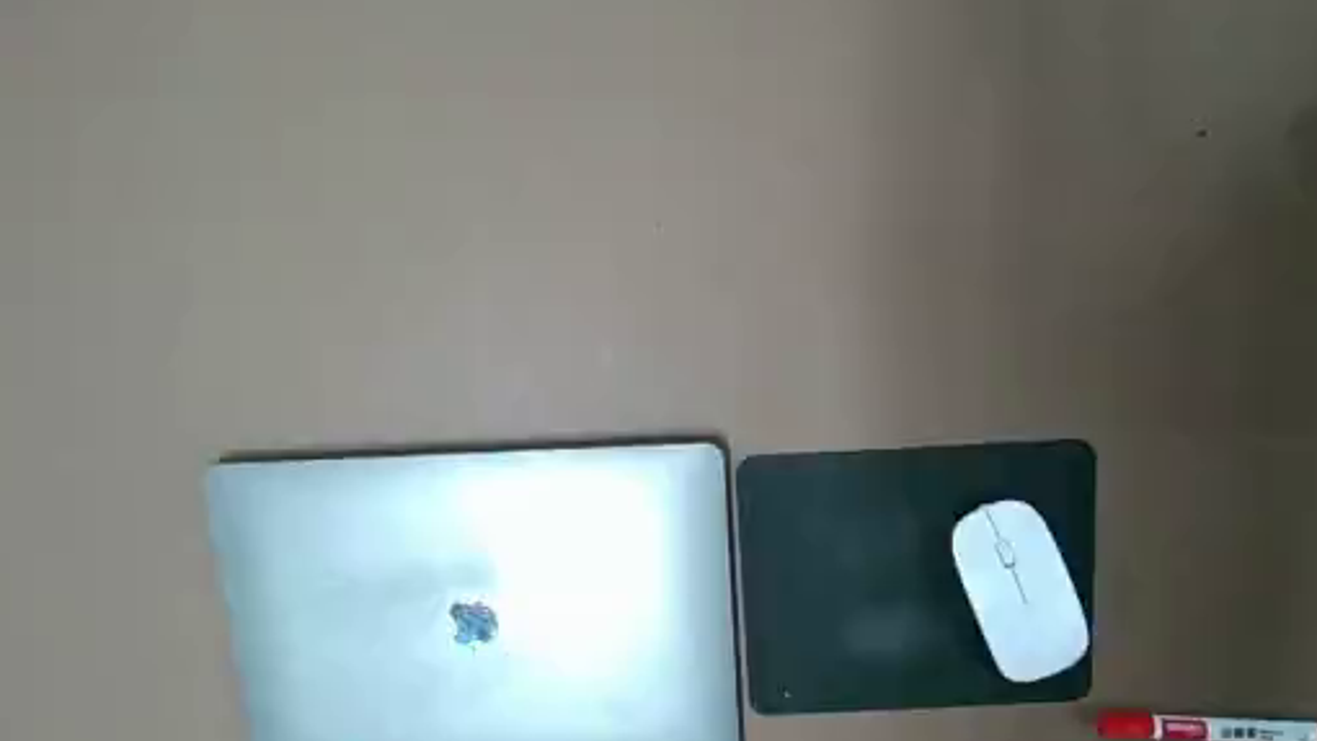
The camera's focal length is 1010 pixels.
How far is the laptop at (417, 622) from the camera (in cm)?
61.5
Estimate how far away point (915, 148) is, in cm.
54.9
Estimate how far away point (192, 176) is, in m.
0.558
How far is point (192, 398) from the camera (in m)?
0.584
